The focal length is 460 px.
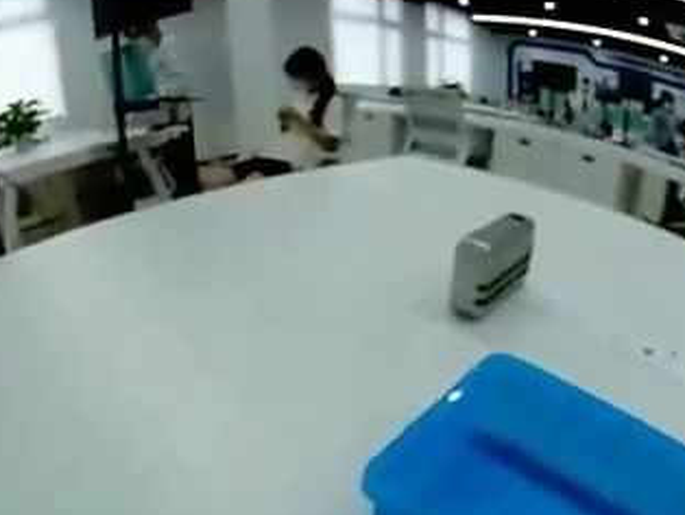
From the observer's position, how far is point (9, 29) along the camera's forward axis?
295.4cm

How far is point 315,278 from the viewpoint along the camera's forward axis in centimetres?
43.6

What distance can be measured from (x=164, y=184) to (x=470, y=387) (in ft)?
7.399

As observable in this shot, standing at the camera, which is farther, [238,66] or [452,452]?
[238,66]

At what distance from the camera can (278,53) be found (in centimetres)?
391.2

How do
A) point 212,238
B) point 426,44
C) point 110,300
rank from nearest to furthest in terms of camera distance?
point 110,300, point 212,238, point 426,44

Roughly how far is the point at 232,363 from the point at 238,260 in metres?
0.189

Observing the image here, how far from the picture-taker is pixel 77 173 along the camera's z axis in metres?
2.307

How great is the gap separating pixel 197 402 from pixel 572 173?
2551 mm

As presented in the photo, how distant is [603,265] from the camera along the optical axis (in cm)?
52.4

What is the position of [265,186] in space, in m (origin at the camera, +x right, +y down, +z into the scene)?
(-0.131, -0.126, 0.793)

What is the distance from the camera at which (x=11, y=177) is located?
1.560 metres

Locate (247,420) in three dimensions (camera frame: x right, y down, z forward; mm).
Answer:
(-54, 94, 251)

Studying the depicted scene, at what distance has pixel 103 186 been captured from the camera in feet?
7.648

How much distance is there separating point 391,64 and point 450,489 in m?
6.477

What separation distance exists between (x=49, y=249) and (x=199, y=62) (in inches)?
178.39

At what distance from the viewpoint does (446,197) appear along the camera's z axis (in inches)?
29.63

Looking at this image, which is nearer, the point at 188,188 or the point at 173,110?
the point at 173,110

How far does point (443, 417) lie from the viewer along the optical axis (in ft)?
0.641

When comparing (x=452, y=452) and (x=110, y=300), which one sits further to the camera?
(x=110, y=300)

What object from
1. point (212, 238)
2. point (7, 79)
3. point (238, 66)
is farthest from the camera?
point (238, 66)

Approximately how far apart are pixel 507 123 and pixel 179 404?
275.8cm

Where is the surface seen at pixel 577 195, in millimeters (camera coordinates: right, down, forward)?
(1312, -401, 2344)
